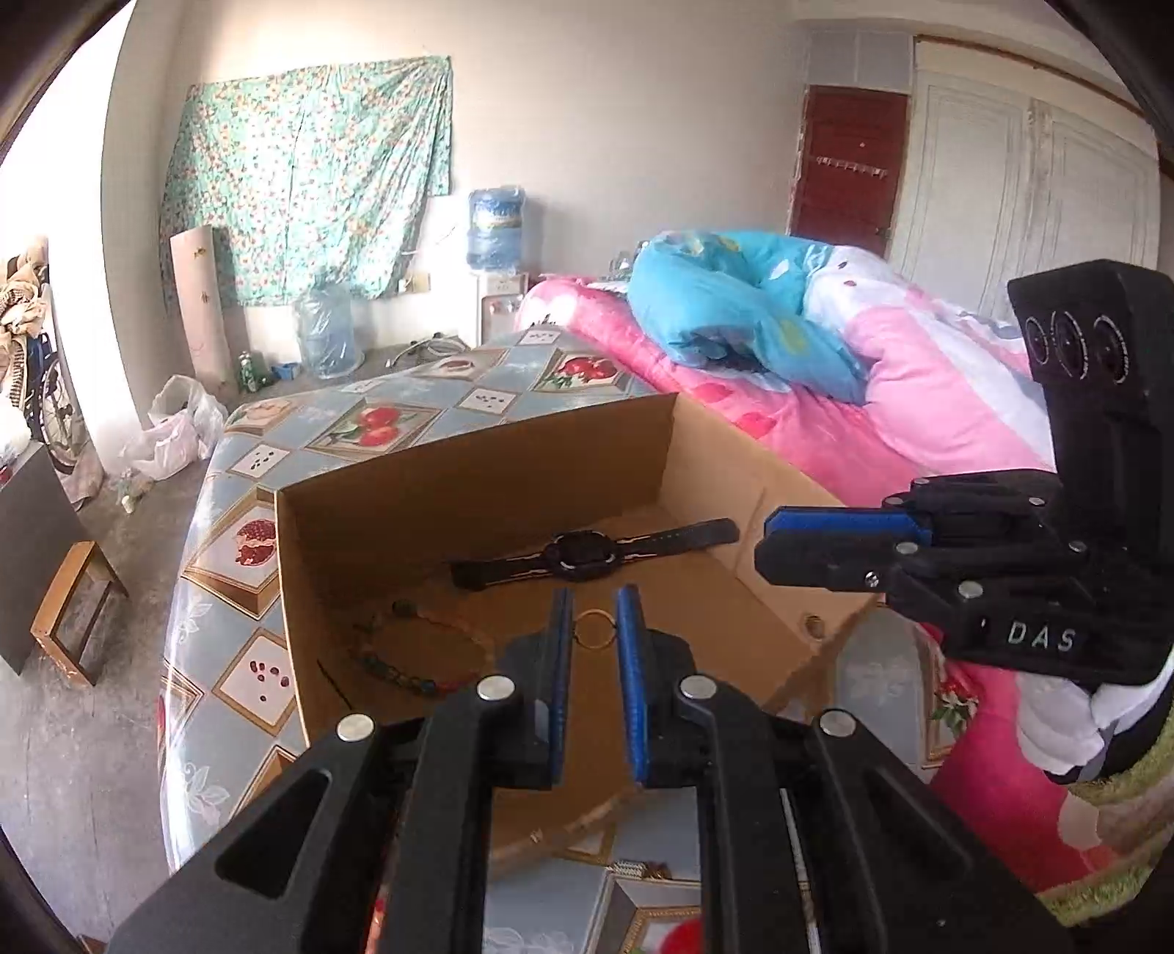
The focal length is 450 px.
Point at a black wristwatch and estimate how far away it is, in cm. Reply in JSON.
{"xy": [588, 555], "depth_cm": 32.9}
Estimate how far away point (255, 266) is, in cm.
132.4
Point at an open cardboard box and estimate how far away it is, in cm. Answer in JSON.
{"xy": [470, 478], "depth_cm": 28.4}
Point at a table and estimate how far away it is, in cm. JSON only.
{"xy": [221, 639], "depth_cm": 23.6}
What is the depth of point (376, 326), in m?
1.811
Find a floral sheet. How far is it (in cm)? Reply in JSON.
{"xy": [309, 169], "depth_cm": 121.4}
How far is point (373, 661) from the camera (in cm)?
24.9
